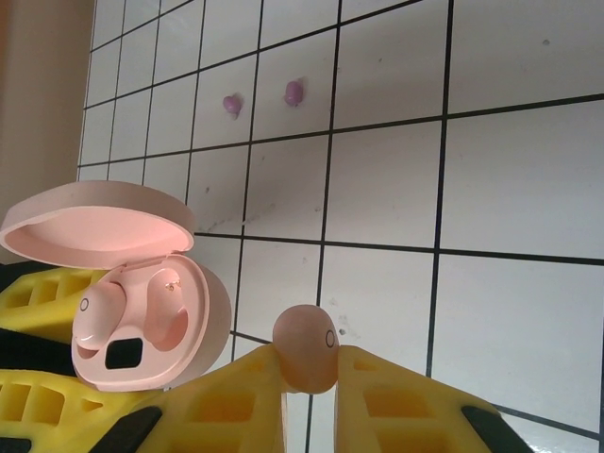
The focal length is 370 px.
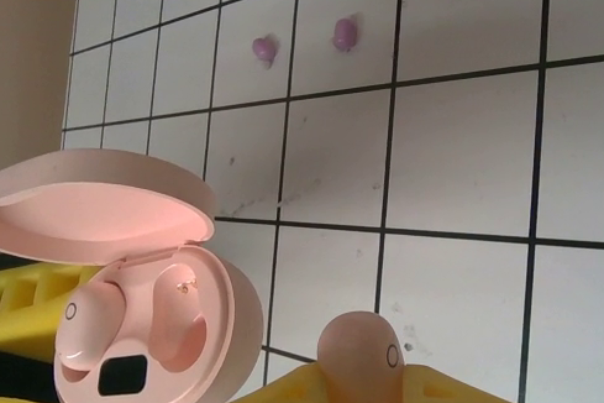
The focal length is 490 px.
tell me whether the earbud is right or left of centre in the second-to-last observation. left
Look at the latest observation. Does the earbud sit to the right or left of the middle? left
